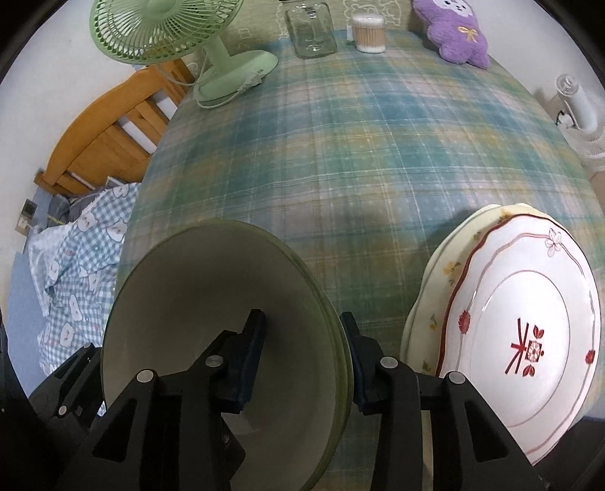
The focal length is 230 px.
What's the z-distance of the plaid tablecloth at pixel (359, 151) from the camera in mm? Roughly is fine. 202
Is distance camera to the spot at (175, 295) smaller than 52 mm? No.
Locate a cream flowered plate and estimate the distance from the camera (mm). (446, 272), 114 mm
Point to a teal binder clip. Teal binder clip not found.
